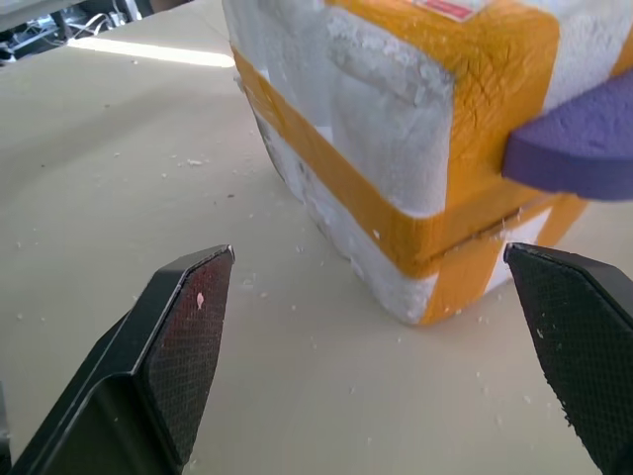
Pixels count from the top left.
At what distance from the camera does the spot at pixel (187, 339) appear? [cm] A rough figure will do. Estimated at 7 centimetres.
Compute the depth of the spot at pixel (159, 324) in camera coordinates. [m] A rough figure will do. I'd estimate 0.06 metres.
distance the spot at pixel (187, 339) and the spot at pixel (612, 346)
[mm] I get 74 millimetres.
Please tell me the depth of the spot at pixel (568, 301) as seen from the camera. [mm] Close to 76 millimetres.
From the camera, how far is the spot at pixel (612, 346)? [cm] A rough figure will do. The spot at pixel (612, 346) sits about 6 centimetres away.
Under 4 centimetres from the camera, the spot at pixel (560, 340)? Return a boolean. false
